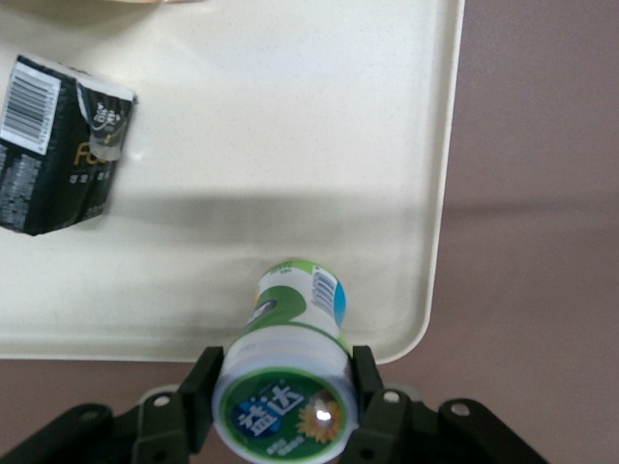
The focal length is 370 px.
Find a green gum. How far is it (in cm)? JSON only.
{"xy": [286, 386], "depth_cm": 12.9}
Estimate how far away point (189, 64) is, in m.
0.196
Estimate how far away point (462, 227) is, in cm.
22.2
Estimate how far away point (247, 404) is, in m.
0.131
